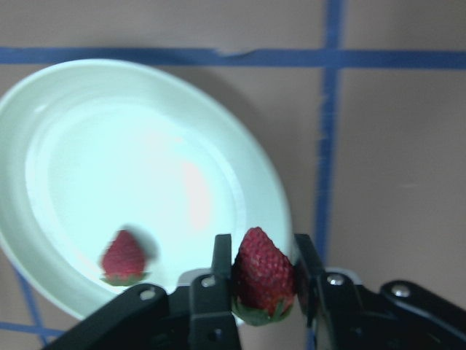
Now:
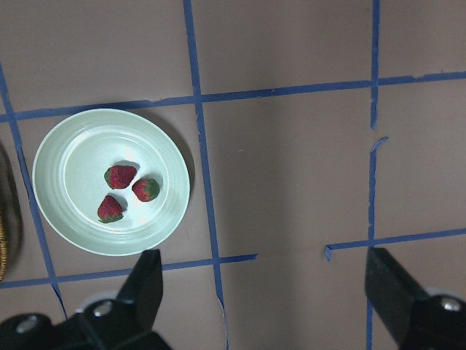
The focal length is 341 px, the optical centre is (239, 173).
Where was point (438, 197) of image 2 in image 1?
out of view
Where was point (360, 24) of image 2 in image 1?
out of view
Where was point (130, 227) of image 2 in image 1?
hidden
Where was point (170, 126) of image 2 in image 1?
[256, 114]
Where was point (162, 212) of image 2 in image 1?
hidden
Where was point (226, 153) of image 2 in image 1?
[369, 186]
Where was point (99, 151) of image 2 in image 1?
[109, 147]
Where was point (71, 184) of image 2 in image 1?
[60, 200]
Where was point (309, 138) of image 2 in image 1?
out of view
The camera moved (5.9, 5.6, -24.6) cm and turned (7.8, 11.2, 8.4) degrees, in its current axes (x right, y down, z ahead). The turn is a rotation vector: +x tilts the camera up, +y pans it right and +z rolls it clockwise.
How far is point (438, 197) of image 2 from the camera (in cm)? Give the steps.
Match in image 1: out of view, so can't triangulate
Depth ≈ 51.7 cm
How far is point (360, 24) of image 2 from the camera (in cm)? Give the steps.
Match in image 1: out of view, so can't triangulate
Depth ≈ 43.8 cm
